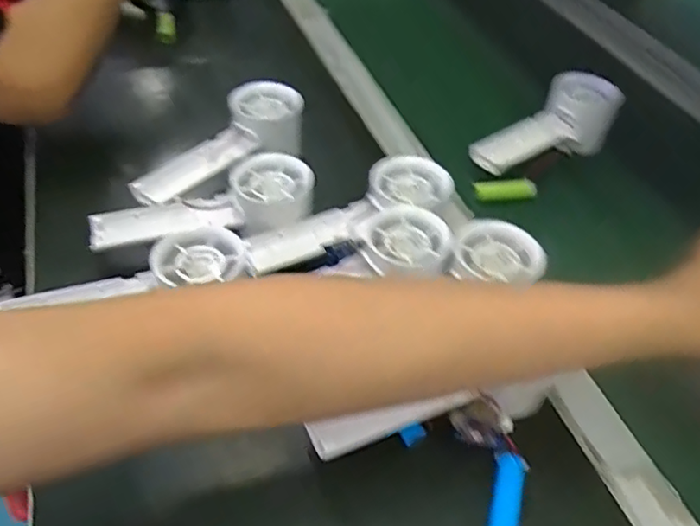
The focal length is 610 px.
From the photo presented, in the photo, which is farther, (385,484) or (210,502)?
(385,484)

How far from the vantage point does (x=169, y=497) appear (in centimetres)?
45.9

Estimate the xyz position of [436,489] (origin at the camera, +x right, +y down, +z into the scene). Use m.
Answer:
(0.077, 0.200, 0.537)

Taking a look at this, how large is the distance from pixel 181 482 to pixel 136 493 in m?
0.03

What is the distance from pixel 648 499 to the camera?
33.8cm

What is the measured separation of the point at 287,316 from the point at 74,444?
92 millimetres

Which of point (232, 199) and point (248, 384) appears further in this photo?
point (232, 199)

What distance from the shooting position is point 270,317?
0.25 m

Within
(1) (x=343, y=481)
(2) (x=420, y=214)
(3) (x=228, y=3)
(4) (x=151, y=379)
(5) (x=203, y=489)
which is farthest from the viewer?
(3) (x=228, y=3)

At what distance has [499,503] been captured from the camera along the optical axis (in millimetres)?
324

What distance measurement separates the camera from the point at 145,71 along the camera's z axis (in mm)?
650

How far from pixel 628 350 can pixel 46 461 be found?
25.5cm

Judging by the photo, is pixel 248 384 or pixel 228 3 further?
pixel 228 3

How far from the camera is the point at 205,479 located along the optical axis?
46.6 centimetres

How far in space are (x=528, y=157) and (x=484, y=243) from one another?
17.1cm

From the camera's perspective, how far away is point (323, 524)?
526 millimetres

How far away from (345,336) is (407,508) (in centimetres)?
33.9

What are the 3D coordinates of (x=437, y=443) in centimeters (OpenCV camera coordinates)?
(7.6, 15.6, 52.6)

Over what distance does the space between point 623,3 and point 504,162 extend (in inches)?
32.10

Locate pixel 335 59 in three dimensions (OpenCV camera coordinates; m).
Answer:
(-0.015, -0.217, 0.650)

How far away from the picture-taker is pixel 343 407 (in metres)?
0.28

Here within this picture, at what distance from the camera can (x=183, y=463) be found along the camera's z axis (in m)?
0.45

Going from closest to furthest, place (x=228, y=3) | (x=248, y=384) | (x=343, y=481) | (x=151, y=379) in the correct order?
(x=151, y=379) < (x=248, y=384) < (x=343, y=481) < (x=228, y=3)
